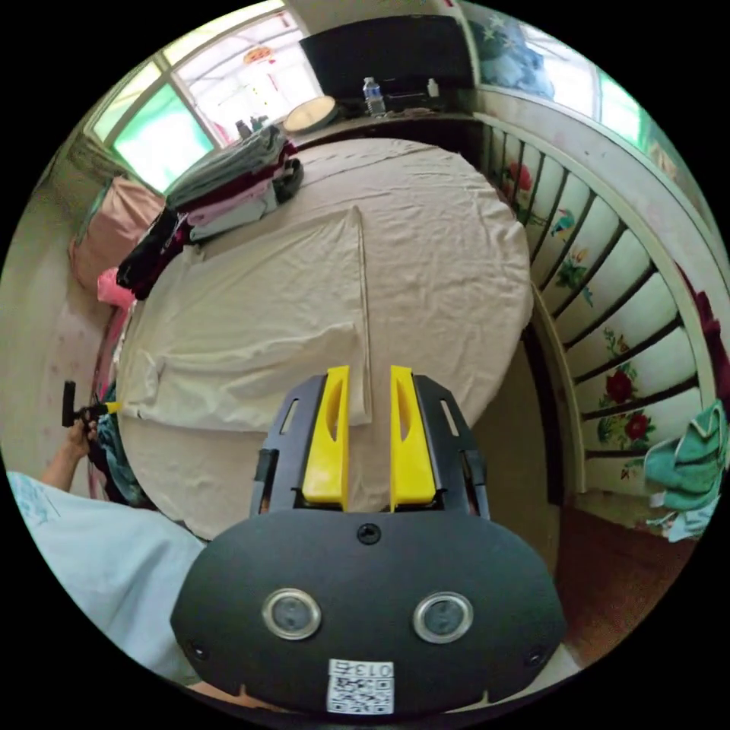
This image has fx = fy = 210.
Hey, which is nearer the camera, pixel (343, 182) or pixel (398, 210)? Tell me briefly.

Pixel (398, 210) is closer.

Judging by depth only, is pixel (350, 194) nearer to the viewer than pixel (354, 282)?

no

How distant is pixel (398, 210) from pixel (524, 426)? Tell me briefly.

About 128.8 cm.

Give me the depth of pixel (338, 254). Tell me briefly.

Its depth is about 38.6 cm.

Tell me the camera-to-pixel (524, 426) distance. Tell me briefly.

Somewhere near 104.5 cm.

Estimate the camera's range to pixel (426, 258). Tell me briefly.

I'd estimate 34.4 cm.

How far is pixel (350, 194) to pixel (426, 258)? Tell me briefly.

About 34.9 cm.

